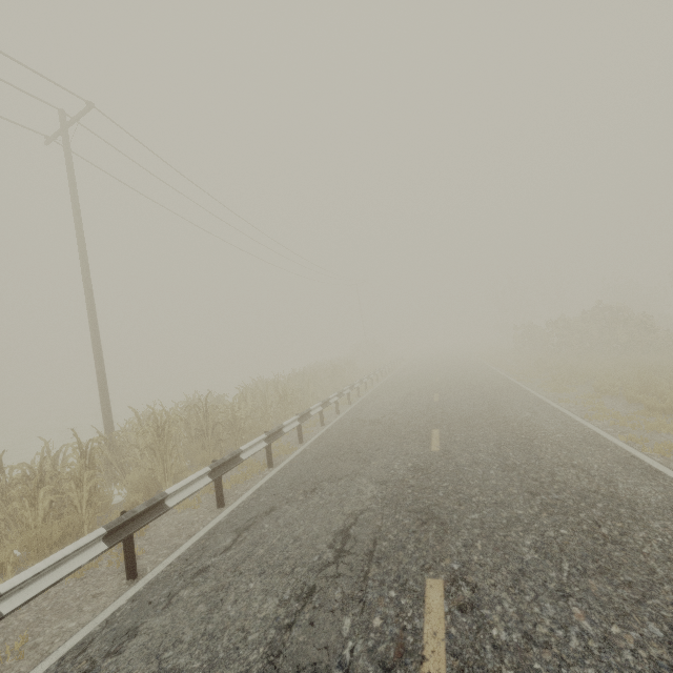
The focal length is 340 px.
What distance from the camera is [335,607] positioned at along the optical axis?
3.32m

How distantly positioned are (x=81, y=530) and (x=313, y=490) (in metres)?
4.04

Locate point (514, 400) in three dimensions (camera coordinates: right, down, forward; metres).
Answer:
(6.24, 2.23, 11.79)

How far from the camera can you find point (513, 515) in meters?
4.53

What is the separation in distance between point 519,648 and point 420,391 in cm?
1341

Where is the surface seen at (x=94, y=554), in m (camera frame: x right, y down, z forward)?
(-2.84, 2.55, 3.94)

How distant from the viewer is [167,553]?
5121 mm

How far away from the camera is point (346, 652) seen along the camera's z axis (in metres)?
2.81

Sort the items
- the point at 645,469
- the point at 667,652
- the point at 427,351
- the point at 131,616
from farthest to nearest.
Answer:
the point at 427,351, the point at 645,469, the point at 131,616, the point at 667,652

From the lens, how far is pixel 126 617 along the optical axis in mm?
3682

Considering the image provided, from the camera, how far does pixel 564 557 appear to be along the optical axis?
3.62 m

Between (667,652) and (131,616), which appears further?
(131,616)

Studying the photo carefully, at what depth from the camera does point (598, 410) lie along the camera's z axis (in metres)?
9.63

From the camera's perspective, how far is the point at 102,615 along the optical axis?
3797 mm

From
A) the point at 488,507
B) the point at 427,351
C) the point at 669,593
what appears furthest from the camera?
the point at 427,351

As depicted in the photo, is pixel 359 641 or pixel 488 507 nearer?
pixel 359 641

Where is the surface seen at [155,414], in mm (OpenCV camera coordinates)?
(-4197, 1812, 7785)

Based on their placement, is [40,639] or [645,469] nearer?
[40,639]

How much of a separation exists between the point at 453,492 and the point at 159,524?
532 cm

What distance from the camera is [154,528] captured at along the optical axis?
6.09 metres

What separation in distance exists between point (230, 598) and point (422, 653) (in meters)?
2.11
